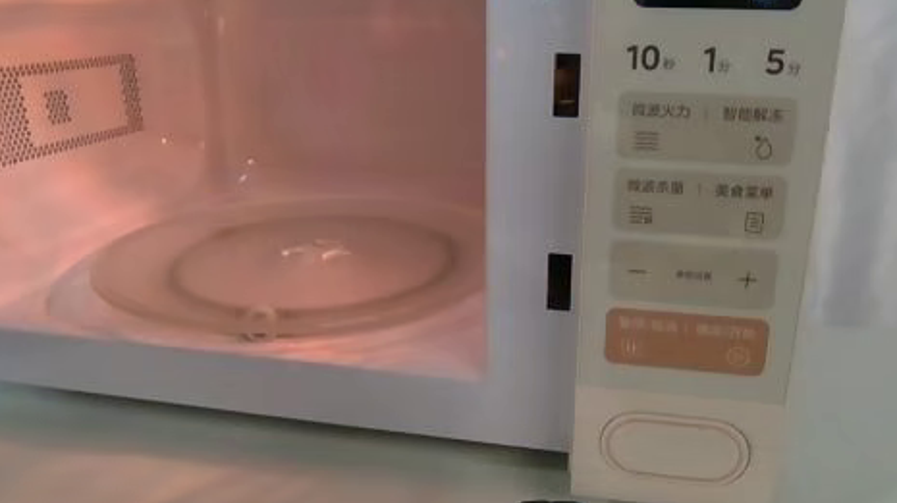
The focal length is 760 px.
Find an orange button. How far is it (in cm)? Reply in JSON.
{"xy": [643, 340], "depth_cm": 28.2}
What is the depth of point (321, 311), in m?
0.39
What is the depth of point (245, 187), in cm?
59.3
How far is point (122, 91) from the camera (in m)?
0.47
